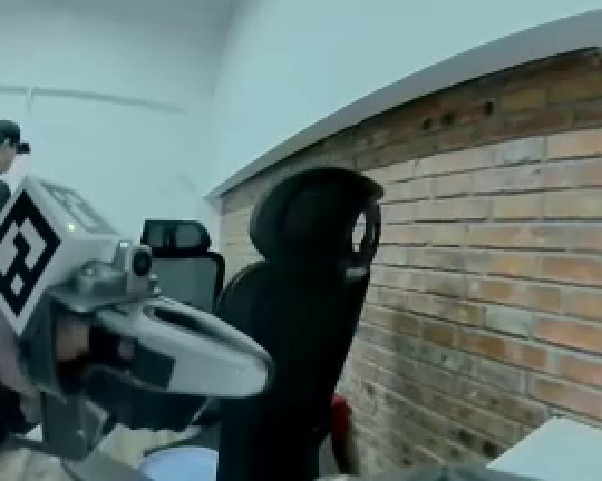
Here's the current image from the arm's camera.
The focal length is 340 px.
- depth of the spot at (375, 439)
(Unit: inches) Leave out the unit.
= 37.5
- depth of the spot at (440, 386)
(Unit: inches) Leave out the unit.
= 28.1
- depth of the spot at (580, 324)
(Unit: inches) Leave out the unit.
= 16.7
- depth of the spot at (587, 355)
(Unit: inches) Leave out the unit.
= 15.9
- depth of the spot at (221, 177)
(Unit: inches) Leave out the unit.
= 94.4
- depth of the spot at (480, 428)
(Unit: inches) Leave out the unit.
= 23.3
